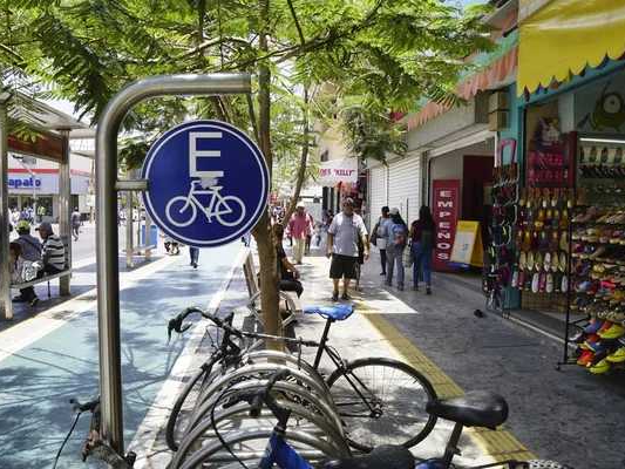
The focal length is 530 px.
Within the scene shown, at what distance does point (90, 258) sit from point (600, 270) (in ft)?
53.3

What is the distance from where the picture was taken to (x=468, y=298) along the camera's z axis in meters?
10.1

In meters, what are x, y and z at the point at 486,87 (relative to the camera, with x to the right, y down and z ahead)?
(2.52, -2.14, 7.76)

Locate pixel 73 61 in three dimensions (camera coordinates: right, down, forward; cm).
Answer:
(-110, -80, 245)

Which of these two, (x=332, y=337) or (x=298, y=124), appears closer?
(x=298, y=124)

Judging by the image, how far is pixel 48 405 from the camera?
187 inches

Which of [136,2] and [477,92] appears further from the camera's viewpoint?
[477,92]

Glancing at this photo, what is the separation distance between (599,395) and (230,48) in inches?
180

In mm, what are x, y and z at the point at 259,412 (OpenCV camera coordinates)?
(-200, 674, 2022)

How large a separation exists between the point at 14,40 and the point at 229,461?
8.24 feet

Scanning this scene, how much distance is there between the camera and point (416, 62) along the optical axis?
167 inches

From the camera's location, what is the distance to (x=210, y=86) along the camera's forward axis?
72.1 inches

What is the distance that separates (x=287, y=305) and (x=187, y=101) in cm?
293

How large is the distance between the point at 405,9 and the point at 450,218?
934 cm

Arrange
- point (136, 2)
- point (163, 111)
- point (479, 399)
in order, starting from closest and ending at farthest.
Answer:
point (479, 399) < point (136, 2) < point (163, 111)

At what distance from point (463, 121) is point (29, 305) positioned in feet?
27.5

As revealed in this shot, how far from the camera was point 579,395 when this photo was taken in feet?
16.6

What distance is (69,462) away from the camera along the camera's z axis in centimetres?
373

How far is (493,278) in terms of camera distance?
8548 mm

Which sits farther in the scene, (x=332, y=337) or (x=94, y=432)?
(x=332, y=337)

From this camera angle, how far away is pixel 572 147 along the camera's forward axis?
795 centimetres

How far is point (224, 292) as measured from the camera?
1081 cm

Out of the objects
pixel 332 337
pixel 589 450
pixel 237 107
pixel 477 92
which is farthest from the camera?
pixel 477 92
